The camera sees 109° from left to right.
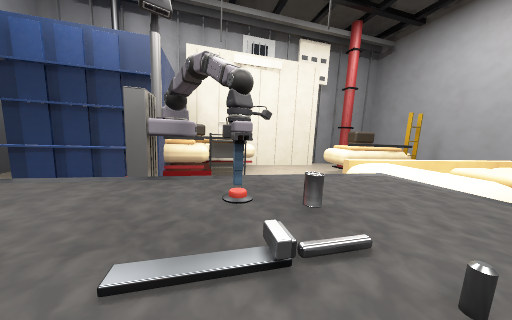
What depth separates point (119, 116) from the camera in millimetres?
3254

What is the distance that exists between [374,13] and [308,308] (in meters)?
7.799

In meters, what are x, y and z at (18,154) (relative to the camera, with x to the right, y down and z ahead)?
(-3.871, -0.090, 2.998)

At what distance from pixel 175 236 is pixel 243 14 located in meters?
6.566

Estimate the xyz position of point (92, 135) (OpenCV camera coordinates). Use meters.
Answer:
(-2.865, -0.429, 3.223)

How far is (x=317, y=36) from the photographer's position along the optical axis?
6591 millimetres

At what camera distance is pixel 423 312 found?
0.680 ft

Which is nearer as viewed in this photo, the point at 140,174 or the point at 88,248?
the point at 88,248

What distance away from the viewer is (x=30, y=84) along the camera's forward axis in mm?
2882

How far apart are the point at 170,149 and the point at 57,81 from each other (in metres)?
1.994

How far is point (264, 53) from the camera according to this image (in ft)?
19.829

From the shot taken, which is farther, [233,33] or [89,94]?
[233,33]

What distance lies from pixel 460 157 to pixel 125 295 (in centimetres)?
762.6

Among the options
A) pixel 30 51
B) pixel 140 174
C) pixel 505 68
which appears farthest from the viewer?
pixel 505 68

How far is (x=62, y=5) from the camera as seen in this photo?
4799mm

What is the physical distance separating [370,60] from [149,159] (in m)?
9.113

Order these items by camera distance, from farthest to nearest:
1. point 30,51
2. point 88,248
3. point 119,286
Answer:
point 30,51 → point 88,248 → point 119,286

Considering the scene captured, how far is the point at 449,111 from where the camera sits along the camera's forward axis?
535.3 centimetres

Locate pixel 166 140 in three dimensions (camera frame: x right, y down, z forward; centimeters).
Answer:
(-198.1, -43.2, 407.0)

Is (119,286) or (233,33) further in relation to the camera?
(233,33)

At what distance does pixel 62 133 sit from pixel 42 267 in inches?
164.41

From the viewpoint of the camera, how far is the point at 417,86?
616.6cm

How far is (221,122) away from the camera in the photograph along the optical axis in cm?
435.4
